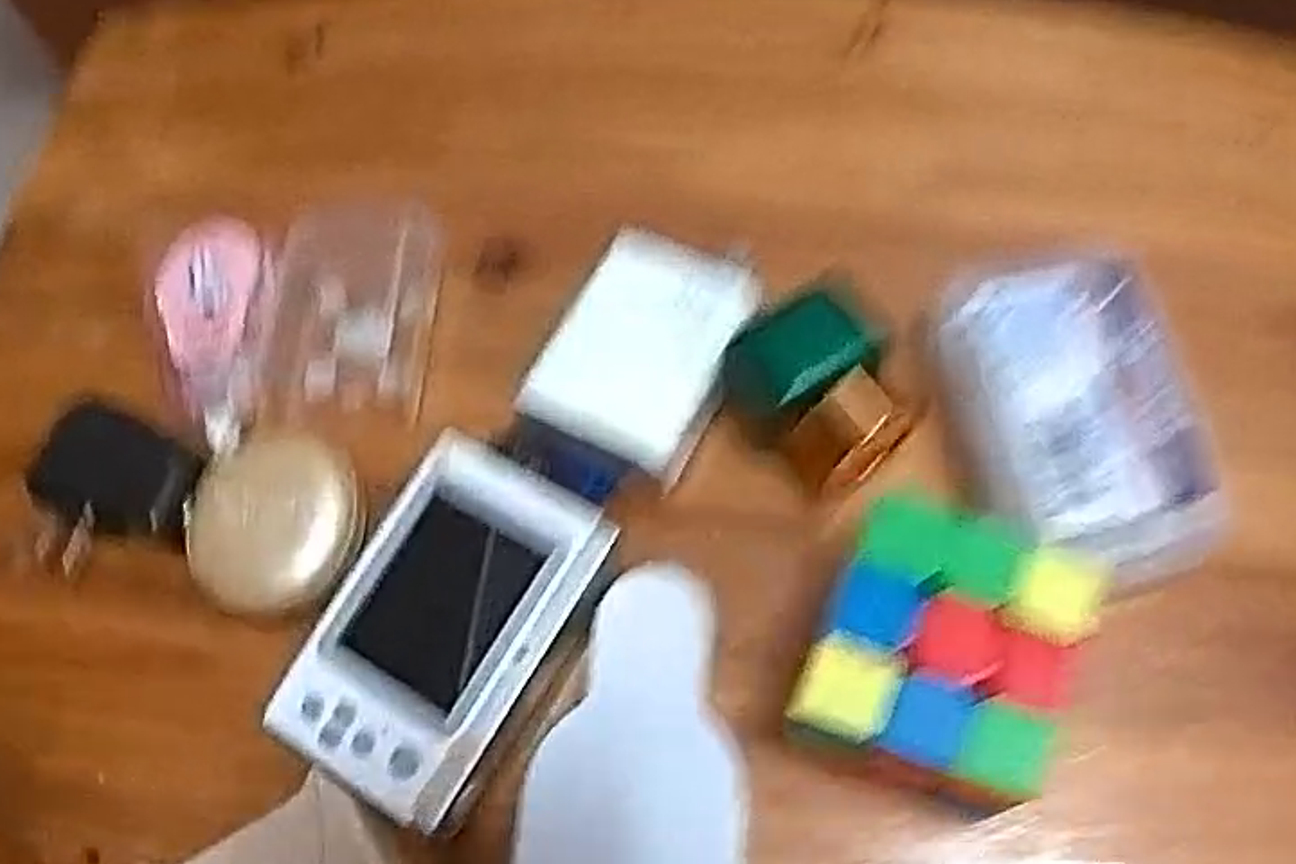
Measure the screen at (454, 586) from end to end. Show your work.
Actual size: about 4.5 cm
Opposite edges: (392, 679), (496, 525)
Size in pixels = sqrt((496 - 392)^2 + (679 - 525)^2) = 186 px
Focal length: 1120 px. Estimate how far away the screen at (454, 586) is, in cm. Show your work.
Distance = focal length * actual size / size in pixels = 1120 * 4.5 / 186 = 27.1 cm
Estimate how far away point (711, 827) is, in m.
0.247
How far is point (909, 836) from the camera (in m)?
0.264
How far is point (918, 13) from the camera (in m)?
0.336
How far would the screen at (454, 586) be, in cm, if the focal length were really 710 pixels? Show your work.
Distance = focal length * actual size / size in pixels = 710 * 4.5 / 186 = 17.2 cm
